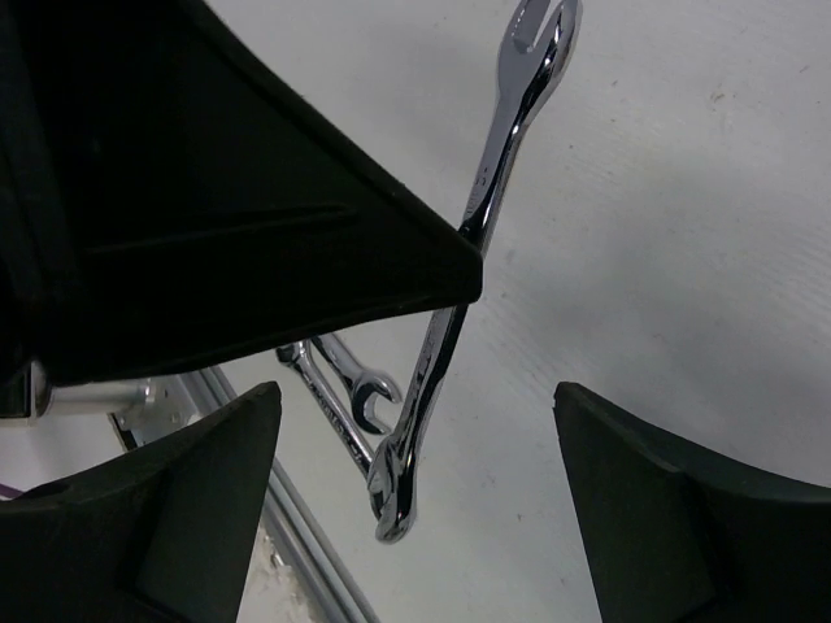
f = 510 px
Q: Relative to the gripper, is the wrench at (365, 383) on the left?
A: yes
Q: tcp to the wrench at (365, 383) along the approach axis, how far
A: 0.088m
